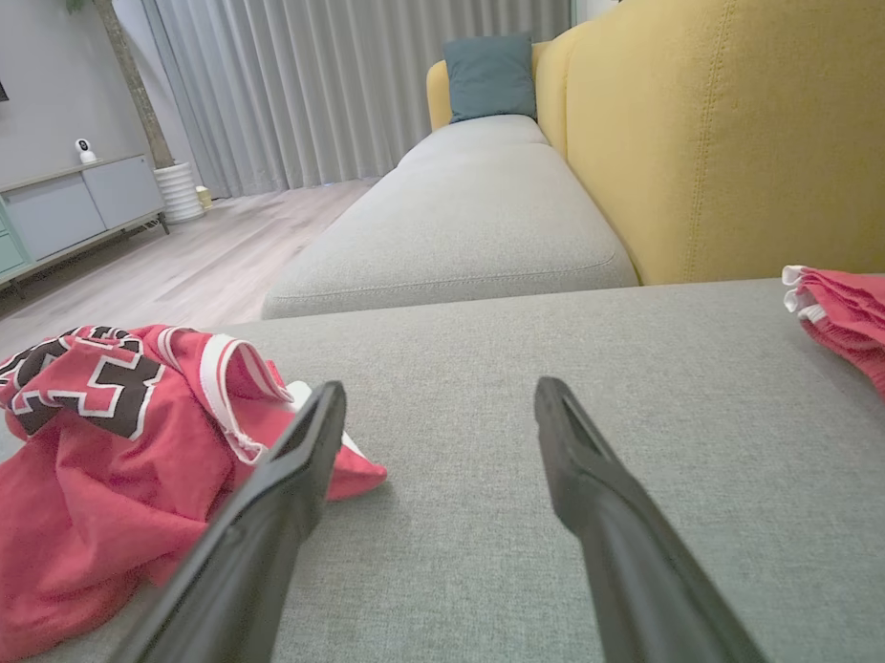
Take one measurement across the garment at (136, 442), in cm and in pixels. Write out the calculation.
True size ≈ 14.9 cm
Endpoints: (117, 609), (150, 326)
Size in pixels = sqrt((150 - 117)^2 + (609 - 326)^2) = 285 px
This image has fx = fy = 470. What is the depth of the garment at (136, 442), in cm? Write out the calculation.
Distance = focal length * true size / size in pixels = 470 * 14.9 / 285 = 24.6 cm
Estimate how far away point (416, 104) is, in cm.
342.2
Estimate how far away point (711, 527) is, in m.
0.206
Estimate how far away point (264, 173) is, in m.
3.776
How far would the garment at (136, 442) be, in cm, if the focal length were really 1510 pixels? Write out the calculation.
Distance = focal length * true size / size in pixels = 1510 * 14.9 / 285 = 78.9 cm
